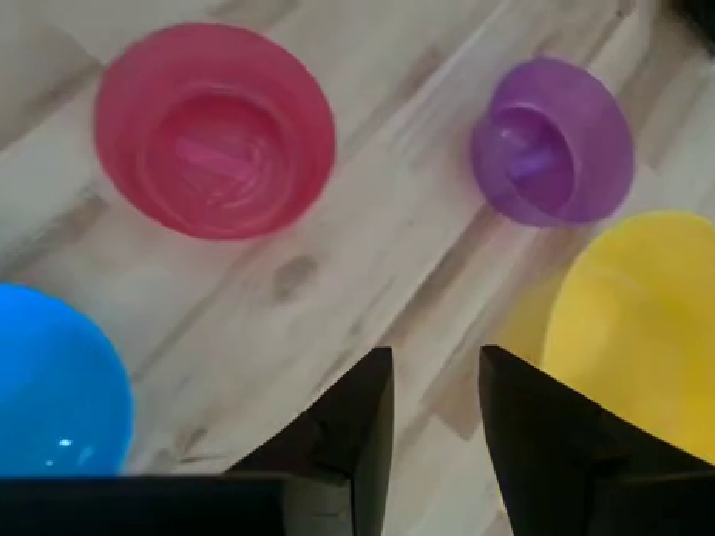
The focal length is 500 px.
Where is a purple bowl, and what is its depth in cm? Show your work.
Location: (552, 141)
Edge pixels: (517, 220), (596, 80)
Apparent size = sqrt((596 - 517)^2 + (220 - 80)^2) = 161 px
Physical size ≈ 11.7 cm
Depth = focal length * physical size / apparent size = 500 * 11.7 / 161 = 36.3 cm
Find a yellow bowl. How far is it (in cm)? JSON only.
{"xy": [672, 345], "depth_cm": 20.6}
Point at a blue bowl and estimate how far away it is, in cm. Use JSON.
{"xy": [13, 399], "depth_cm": 24.0}
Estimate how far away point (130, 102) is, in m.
0.26
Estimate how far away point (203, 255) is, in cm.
28.5
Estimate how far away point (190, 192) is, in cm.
28.6
